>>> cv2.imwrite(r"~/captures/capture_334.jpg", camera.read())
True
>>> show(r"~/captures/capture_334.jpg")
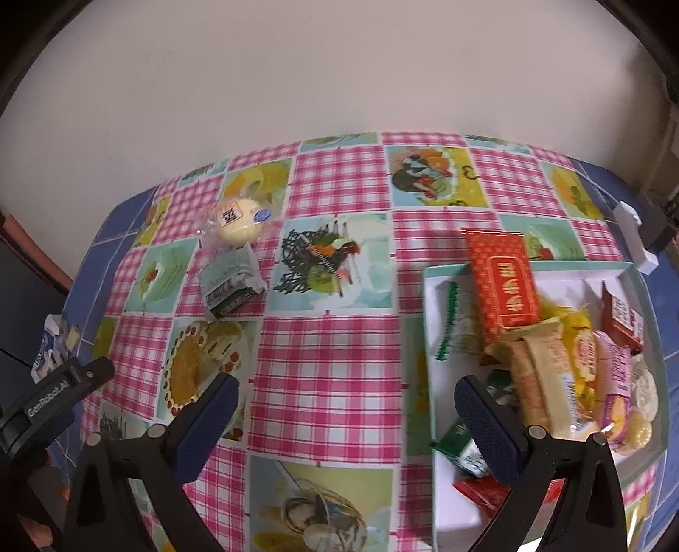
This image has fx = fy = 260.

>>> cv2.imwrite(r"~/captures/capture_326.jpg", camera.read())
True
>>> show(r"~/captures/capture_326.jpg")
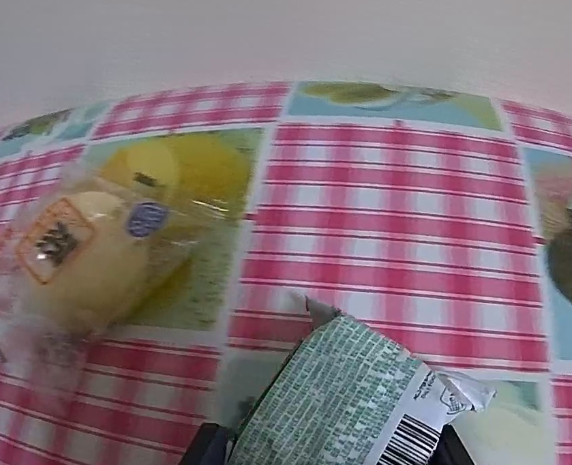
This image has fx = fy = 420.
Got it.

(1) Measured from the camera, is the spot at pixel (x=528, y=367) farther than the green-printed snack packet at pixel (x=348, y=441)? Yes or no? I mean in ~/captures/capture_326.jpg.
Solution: yes
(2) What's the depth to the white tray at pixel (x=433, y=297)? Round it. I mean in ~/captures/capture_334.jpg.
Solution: approximately 21 cm
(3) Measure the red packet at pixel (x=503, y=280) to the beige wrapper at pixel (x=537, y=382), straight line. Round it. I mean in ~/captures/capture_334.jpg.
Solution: approximately 9 cm
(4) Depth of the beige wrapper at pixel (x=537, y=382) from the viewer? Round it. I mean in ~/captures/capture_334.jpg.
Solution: approximately 11 cm
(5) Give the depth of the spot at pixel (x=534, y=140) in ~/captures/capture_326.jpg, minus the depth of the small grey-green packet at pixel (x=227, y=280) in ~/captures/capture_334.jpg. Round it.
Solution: -3 cm
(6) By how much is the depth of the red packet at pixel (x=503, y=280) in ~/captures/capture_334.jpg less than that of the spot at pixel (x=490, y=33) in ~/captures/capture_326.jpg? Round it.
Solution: 3 cm
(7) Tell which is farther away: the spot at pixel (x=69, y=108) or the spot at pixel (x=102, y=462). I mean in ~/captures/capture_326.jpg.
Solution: the spot at pixel (x=69, y=108)
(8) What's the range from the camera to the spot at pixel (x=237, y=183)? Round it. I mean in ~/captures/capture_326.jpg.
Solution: approximately 20 cm
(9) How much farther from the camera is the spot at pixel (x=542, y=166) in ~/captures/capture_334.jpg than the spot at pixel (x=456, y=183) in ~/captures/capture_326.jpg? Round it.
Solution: 10 cm
